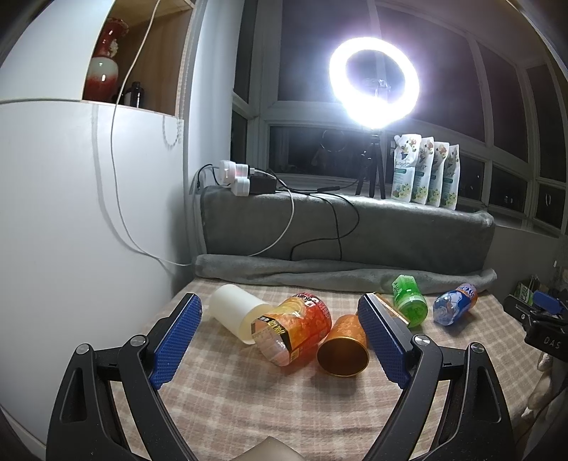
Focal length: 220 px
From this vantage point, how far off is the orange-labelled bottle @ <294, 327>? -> About 26 centimeters
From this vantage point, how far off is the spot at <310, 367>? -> About 27 centimeters
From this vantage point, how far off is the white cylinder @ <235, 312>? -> About 30 centimeters
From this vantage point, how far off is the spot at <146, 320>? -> About 38 centimeters
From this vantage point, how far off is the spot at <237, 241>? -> About 53 centimeters
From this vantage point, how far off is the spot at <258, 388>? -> About 23 centimeters
